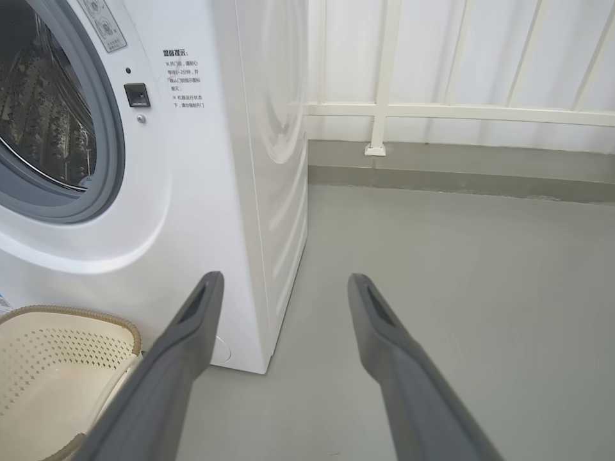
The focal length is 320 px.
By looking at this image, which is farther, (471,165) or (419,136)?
(419,136)

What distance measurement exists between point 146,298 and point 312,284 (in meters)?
0.357

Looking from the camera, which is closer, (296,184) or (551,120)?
(296,184)

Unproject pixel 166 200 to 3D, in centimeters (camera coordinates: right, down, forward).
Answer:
(-15.3, -3.2, 32.7)

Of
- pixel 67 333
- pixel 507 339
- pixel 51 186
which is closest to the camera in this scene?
pixel 51 186

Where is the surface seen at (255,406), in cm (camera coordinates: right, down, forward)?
(-8.2, 27.6, 48.2)

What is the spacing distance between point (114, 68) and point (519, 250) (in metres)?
0.869

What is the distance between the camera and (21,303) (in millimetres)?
515

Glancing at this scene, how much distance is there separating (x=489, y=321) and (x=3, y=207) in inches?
32.77

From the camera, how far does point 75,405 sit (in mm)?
471

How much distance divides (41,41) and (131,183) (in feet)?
1.286

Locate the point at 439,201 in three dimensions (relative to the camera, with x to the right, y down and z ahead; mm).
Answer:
(386, -85, 963)

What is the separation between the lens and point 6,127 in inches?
17.22

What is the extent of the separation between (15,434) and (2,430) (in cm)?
2.7

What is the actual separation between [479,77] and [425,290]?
2.263 feet

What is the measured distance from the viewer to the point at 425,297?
2.175 feet

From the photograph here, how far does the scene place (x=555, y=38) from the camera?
87.8 centimetres

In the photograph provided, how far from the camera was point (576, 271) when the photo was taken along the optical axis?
71.8 cm

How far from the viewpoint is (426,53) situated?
93.4 cm

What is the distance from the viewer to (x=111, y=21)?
242 mm

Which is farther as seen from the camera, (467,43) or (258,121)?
(467,43)

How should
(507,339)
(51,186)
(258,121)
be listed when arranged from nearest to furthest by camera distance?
1. (258,121)
2. (51,186)
3. (507,339)

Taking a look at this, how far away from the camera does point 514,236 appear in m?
0.824
